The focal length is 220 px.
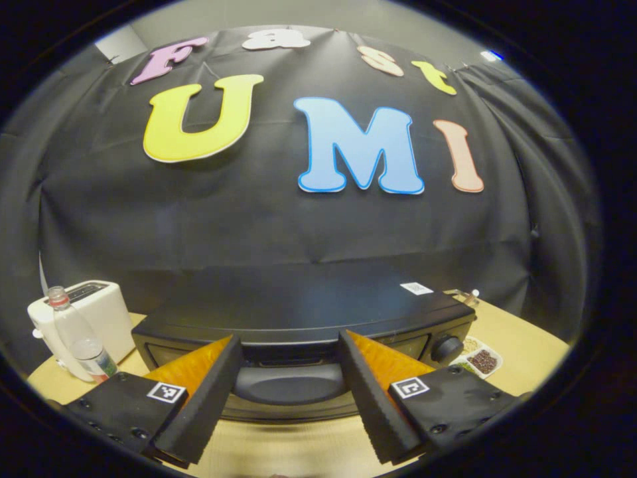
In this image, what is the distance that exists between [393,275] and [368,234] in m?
0.221

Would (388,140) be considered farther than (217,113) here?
Yes

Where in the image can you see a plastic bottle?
[81,342]

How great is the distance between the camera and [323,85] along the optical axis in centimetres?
46.3

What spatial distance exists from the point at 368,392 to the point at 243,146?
0.527m

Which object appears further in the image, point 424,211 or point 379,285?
point 424,211

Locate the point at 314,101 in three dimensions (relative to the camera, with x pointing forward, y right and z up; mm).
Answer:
(461, 10, 420)

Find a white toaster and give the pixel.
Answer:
(87, 311)

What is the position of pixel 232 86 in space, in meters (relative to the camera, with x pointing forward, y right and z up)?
(0.404, -0.209, 0.484)

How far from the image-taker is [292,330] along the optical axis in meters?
0.155

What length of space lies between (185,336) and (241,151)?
1.484ft

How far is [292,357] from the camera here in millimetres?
139

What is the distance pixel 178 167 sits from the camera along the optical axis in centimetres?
39.6

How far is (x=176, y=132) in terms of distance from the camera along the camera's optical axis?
1.248 ft

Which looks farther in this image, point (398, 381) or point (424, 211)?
point (424, 211)

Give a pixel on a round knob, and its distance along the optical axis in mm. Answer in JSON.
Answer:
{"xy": [446, 346], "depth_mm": 158}

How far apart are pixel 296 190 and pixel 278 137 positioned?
0.515 ft

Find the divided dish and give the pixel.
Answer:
(479, 360)

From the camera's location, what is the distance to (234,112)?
411mm

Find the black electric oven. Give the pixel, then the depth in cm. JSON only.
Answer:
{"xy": [296, 305], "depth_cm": 20.3}

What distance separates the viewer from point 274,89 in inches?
17.17

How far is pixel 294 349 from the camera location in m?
0.137
